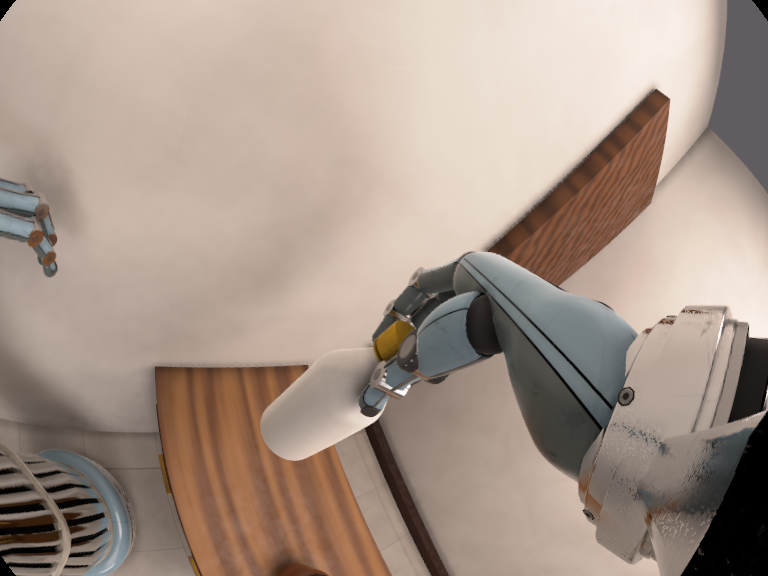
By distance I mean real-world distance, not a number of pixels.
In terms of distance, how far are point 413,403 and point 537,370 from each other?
59.26 inches

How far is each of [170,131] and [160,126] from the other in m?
0.01

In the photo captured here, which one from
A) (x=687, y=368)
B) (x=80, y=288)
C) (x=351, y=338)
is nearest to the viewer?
(x=687, y=368)

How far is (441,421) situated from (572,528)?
881 millimetres

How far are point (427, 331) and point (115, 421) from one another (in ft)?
3.89

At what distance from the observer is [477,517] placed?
3.418ft

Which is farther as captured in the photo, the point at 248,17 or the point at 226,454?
the point at 226,454

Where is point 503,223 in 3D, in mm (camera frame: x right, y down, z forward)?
(233, -126, 506)

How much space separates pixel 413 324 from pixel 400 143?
0.20 metres

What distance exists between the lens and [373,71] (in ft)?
0.67

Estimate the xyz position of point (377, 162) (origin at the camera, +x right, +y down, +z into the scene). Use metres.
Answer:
(-0.007, -0.142, 0.297)

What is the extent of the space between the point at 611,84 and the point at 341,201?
48.8 centimetres

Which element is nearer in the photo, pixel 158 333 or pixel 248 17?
pixel 248 17

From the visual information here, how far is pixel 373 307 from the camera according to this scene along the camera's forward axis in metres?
0.59

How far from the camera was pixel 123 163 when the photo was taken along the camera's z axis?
0.533ft

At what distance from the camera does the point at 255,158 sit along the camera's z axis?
0.768 ft

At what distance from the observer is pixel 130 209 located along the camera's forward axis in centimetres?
20.1

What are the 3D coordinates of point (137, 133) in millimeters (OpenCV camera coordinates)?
(-214, -134, 151)

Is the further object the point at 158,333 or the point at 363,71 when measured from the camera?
the point at 158,333

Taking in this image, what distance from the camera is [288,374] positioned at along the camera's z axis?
66.5cm

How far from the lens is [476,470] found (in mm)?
1112

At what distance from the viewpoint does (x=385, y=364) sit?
0.525 feet

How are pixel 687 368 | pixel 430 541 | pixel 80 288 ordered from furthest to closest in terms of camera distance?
1. pixel 430 541
2. pixel 80 288
3. pixel 687 368
